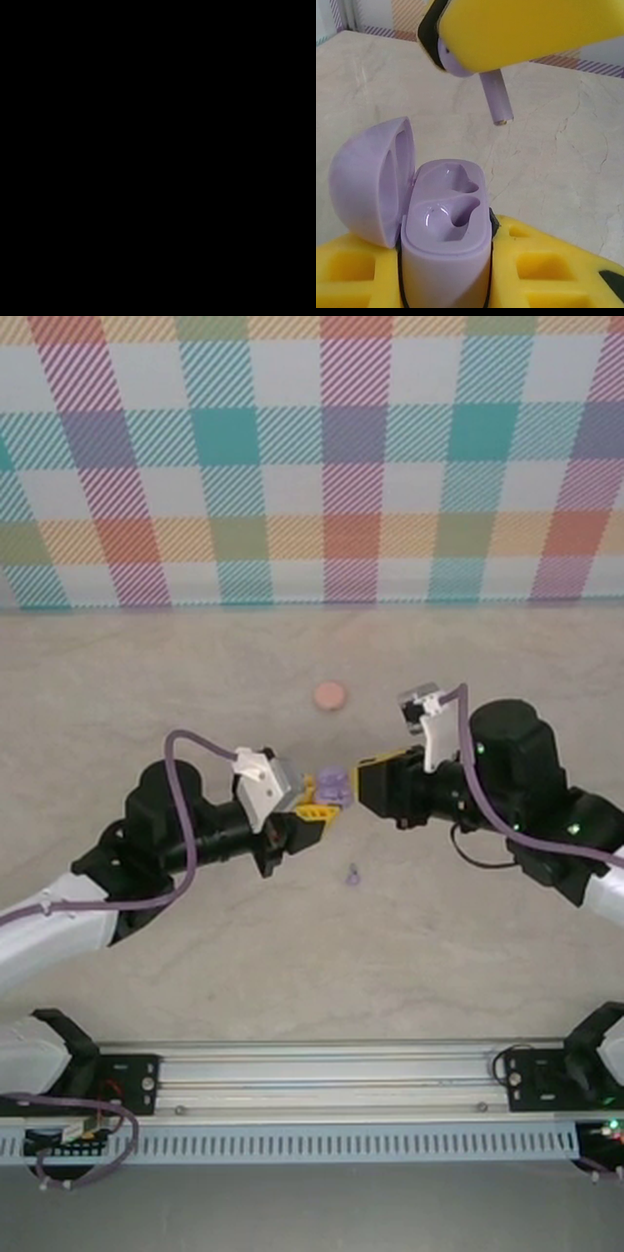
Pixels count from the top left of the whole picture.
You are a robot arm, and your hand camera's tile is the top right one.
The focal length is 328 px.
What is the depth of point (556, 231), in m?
0.340
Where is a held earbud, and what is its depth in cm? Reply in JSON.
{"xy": [498, 98], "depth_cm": 9.1}
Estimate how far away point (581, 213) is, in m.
0.358
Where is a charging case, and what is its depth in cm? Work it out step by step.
Position in the image: (445, 246)
Endpoints: (362, 133), (487, 290)
Size in pixels = √((487 - 362)² + (290 - 133)²) = 201 px
Actual size ≈ 4.3 cm
Distance = focal length × actual size / size in pixels = 328 × 4.3 / 201 = 7.0 cm
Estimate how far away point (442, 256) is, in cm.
6.3
